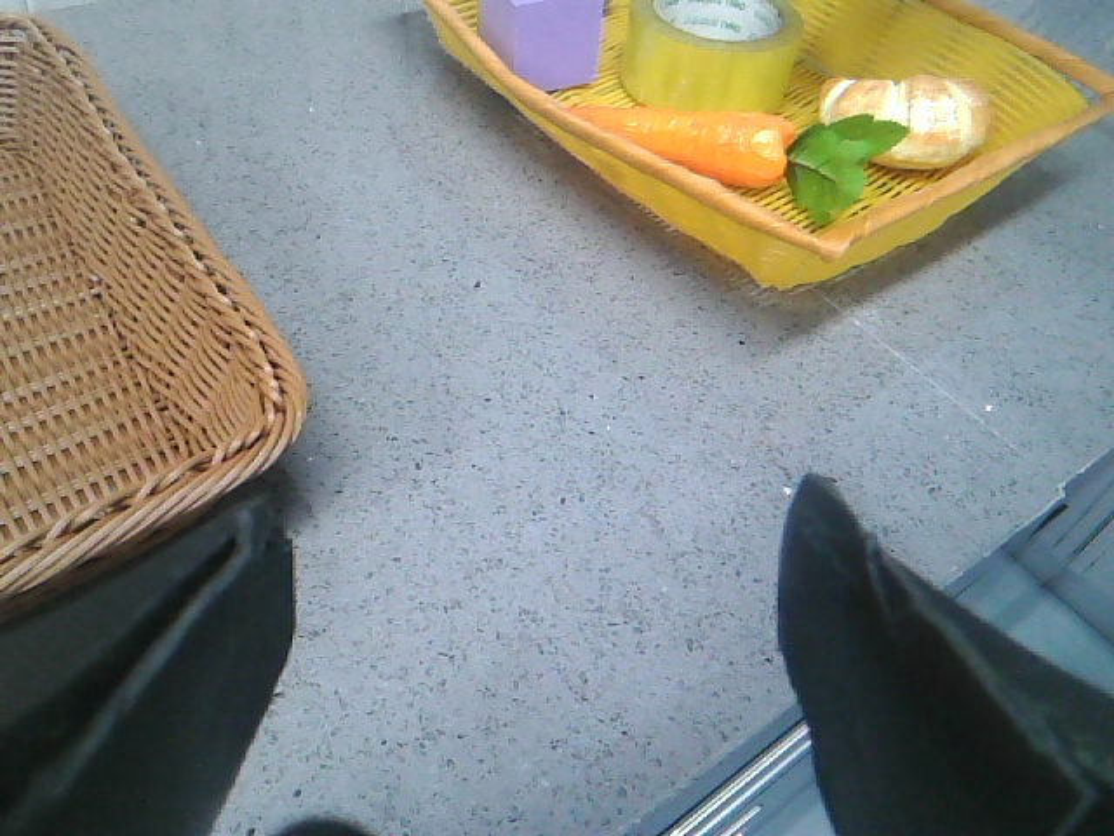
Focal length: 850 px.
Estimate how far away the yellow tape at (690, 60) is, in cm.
52.9
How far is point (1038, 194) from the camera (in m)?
0.532
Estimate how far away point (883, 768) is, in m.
0.087
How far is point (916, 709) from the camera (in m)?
0.082
